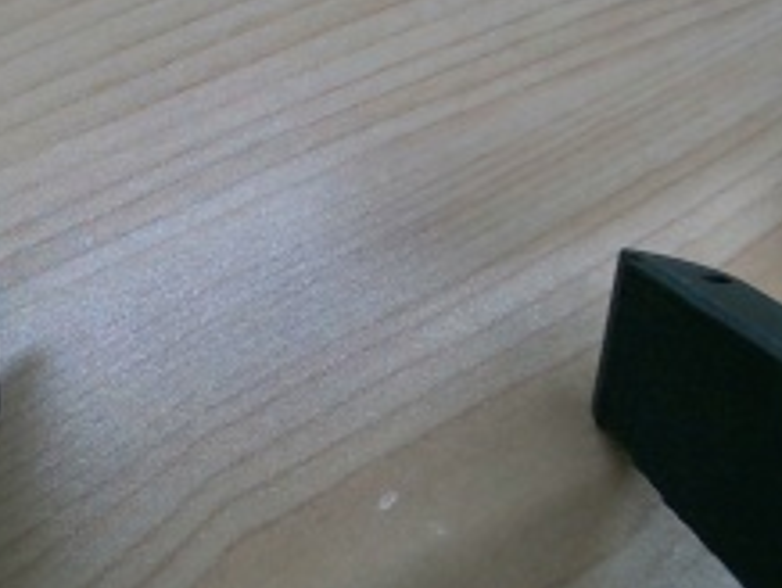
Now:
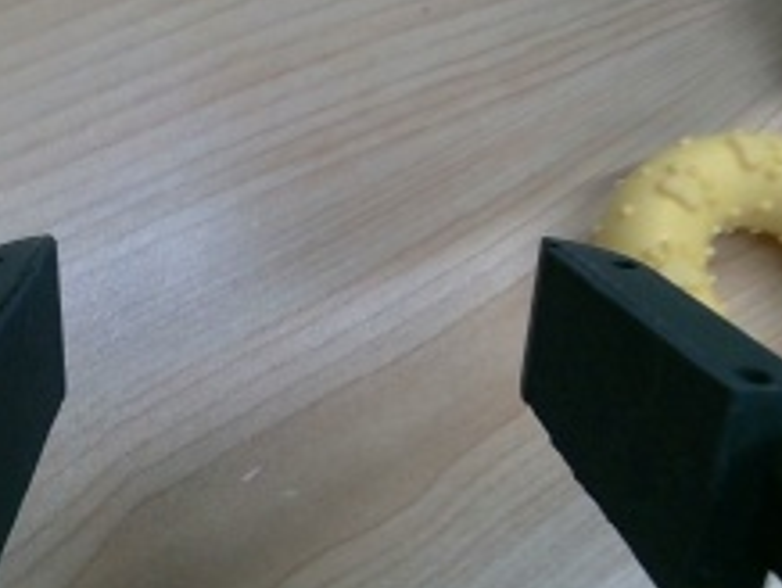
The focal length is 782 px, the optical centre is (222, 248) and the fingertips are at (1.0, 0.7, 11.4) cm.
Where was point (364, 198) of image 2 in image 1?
[524, 147]
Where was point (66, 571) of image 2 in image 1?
out of view
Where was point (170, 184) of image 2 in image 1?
[274, 130]
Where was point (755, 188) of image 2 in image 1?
out of view
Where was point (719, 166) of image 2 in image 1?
out of view
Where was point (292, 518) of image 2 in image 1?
[446, 566]
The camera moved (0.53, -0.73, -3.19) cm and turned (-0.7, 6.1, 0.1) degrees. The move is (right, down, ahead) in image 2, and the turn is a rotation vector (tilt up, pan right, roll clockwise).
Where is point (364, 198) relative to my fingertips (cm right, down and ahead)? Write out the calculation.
Match in image 1: (524, 147)
Lens distortion: small
Corrected for the turn = (524, 147) rotated by (0.7, -6.1, -0.1) degrees = (432, 140)
Parallax in x = 432 - 364 = 68 px
Pixels from centre = 432 - 222 = 210 px
Depth = (focal length * move right - pixels from centre * move ahead) / parallax = (782 * 0.53 - 210 * (-3.19)) / 68 = (414.46 - (-669.9)) / 68 = 1084.36 / 68 = 15.9 cm
Right of the camera = (x - centre x) * depth / focal length = (364 - 222) * 15.9 / 782 = 2.9 cm
Down from the camera = (y - centre y) * depth / focal length = (198 - 248) * 15.9 / 782 = -1.0 cm
From the fingertips = (right, down, depth) - fingertips = (2.9, -1.0, 15.9) - (1.0, 0.7, 11.4) = (1.9, -1.7, 4.5) cm
Would closing now pinch that exact spot? no
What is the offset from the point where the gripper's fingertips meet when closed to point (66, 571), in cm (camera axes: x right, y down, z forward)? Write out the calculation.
Match in image 1: out of view, so can't triangulate
Depth ≈ 11.9 cm
Right of the camera = (x - centre x) * depth / focal length = (66 - 222) * 11.9 / 782 = -2.4 cm
Down from the camera = (y - centre y) * depth / focal length = (571 - 248) * 11.9 / 782 = 4.9 cm
From the fingertips = (right, down, depth) - fingertips = (-2.4, 4.9, 11.9) - (1.0, 0.7, 11.4) = (-3.4, 4.2, 0.5) cm
Would closing now pinch that exact spot? no
